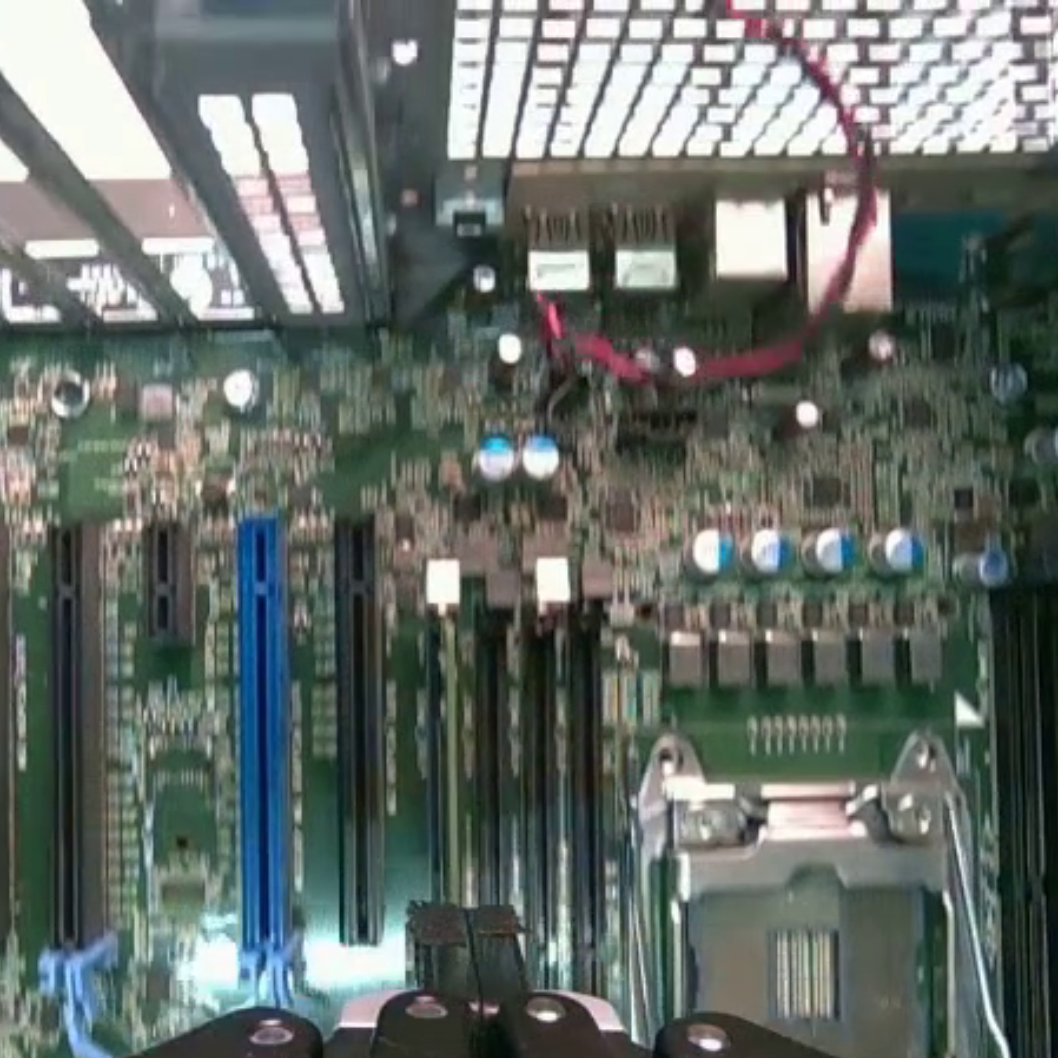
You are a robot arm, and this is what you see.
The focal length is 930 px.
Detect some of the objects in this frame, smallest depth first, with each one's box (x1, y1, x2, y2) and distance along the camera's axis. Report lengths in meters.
- blue capacitor: [742, 528, 792, 577]; 0.199 m
- blue capacitor: [801, 528, 855, 577]; 0.199 m
- blue capacitor: [474, 436, 518, 483]; 0.199 m
- blue capacitor: [869, 528, 924, 577]; 0.199 m
- blue expansion slot: [238, 516, 292, 980]; 0.199 m
- black expansion slot: [141, 521, 196, 646]; 0.201 m
- blue capacitor: [954, 547, 1011, 589]; 0.201 m
- black memory slot: [332, 516, 386, 945]; 0.202 m
- black memory slot: [568, 601, 608, 994]; 0.203 m
- black expansion slot: [471, 610, 511, 905]; 0.203 m
- black memory slot: [521, 624, 558, 987]; 0.204 m
- black expansion slot: [49, 523, 108, 950]; 0.204 m

